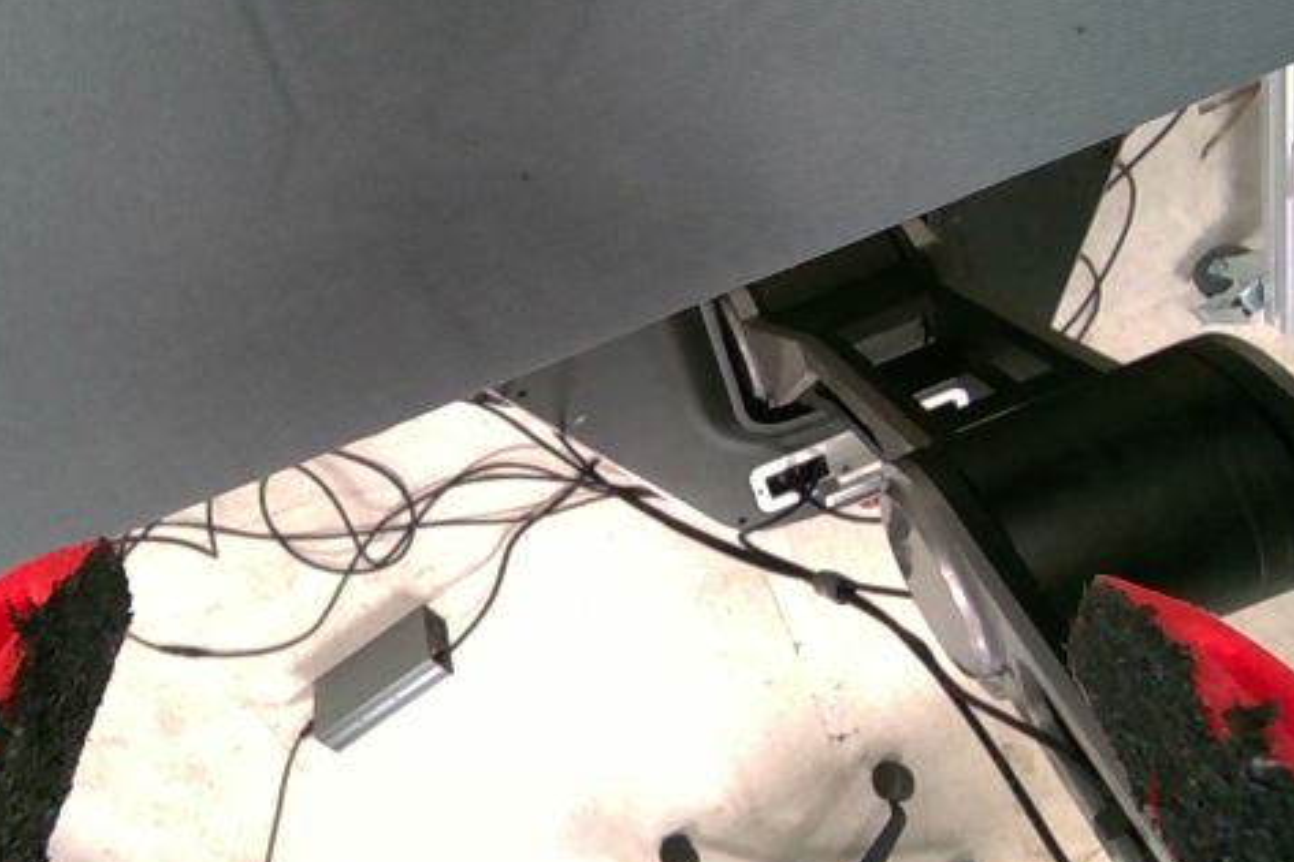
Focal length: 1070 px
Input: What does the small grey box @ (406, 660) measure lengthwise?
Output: ~23.6 centimeters
